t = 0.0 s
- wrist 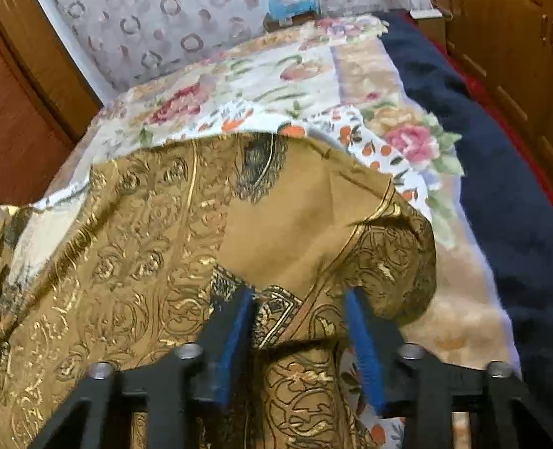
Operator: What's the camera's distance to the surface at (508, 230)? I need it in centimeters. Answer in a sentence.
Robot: Along the camera's viewing axis, the surface at (508, 230) is 34.6 centimetres out.
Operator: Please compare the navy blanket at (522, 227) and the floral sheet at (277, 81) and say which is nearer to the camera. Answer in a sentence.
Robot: Looking at the navy blanket at (522, 227) and the floral sheet at (277, 81), what sits nearer the lens is the navy blanket.
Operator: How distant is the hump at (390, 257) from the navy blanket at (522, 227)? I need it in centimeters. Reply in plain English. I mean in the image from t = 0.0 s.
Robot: Straight-line distance, the navy blanket at (522, 227) to the hump at (390, 257): 36.1 centimetres.
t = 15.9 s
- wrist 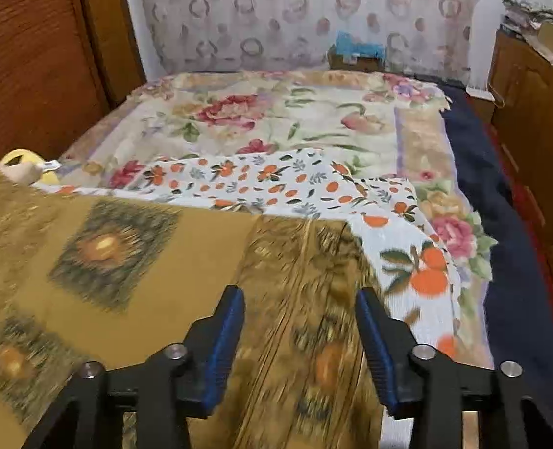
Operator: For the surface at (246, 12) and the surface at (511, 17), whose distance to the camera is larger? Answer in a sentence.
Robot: Between the surface at (511, 17) and the surface at (246, 12), the one that lies farther from the camera is the surface at (246, 12).
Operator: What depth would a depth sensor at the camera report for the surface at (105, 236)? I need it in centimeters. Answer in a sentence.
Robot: By my estimate, the surface at (105, 236) is 22.2 centimetres from the camera.
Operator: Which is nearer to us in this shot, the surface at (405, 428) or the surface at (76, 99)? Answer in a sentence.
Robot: In this photo, of the surface at (405, 428) and the surface at (76, 99), the one closer to the camera is the surface at (405, 428).
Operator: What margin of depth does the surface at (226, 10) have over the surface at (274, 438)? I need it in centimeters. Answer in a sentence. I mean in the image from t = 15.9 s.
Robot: Taking the surface at (274, 438) as the reference, the surface at (226, 10) is farther away by 144.9 centimetres.
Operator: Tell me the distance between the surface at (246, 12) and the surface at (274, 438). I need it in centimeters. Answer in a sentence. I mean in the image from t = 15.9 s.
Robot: The distance separating the surface at (246, 12) and the surface at (274, 438) is roughly 202.8 centimetres.
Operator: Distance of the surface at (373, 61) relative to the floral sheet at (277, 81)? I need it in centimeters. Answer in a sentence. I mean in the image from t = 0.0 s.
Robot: A straight line from the floral sheet at (277, 81) to the surface at (373, 61) would be 28.3 centimetres long.
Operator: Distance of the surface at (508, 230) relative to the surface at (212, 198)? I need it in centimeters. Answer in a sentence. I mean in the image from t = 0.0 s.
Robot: The actual distance between the surface at (212, 198) and the surface at (508, 230) is close to 40.4 centimetres.
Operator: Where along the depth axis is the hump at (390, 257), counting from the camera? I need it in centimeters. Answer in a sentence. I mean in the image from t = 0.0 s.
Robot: From where the picture was taken, the hump at (390, 257) is about 13.5 centimetres away.
